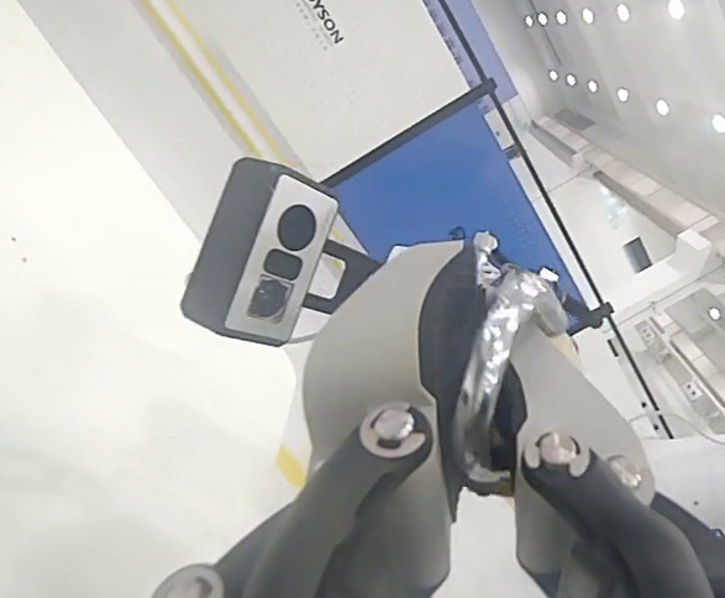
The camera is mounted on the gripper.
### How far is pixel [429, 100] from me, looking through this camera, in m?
3.003

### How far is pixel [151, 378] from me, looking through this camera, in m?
0.496

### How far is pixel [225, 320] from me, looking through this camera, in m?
0.233

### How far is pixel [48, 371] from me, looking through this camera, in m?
0.411

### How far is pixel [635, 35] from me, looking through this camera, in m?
7.884

